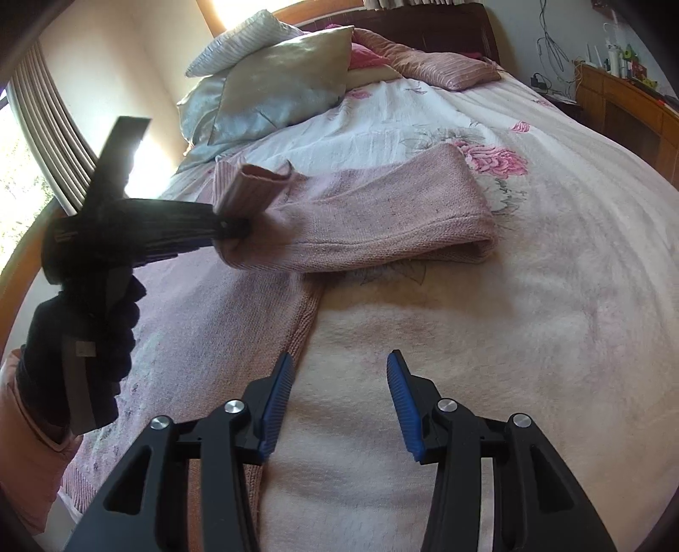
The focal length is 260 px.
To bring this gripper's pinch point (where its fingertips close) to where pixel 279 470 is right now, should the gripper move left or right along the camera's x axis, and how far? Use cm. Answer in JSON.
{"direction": "left", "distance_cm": 3.8}

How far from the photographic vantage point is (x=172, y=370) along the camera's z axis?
20.0cm

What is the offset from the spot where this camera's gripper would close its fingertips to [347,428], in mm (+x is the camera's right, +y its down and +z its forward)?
(3, 44, 6)

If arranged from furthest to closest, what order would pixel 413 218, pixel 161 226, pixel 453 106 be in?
pixel 453 106 → pixel 413 218 → pixel 161 226

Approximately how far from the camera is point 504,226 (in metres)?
0.182

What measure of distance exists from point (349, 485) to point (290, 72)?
0.885 metres

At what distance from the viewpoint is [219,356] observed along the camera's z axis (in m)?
0.192

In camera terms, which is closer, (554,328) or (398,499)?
(398,499)

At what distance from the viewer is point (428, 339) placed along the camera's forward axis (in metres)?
0.154

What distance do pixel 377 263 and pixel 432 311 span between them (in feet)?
0.177

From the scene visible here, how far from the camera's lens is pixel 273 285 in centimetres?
21.9

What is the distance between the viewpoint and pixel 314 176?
0.329 metres

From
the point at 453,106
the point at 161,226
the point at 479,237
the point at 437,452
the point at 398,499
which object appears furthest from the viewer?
the point at 453,106

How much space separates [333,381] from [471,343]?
0.089 metres

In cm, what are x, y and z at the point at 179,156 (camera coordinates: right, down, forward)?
(-126.7, -104.5, 157.6)

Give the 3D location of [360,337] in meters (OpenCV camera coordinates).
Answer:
(0.014, 0.032, 0.170)

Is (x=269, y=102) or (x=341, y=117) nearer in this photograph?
(x=341, y=117)

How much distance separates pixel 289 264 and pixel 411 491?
17.7 centimetres

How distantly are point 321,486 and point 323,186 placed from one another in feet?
0.978

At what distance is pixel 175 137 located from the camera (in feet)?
4.933

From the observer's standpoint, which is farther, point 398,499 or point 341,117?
point 341,117

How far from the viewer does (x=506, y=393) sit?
0.389 ft

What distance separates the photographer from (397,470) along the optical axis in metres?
0.113

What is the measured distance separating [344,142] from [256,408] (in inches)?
15.39

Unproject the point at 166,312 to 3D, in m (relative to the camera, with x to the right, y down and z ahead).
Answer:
(-0.205, 0.027, 0.257)

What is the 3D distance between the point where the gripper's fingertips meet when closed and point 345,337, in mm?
45

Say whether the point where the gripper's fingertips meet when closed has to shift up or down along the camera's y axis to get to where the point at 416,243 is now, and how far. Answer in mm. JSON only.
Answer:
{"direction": "up", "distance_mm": 68}
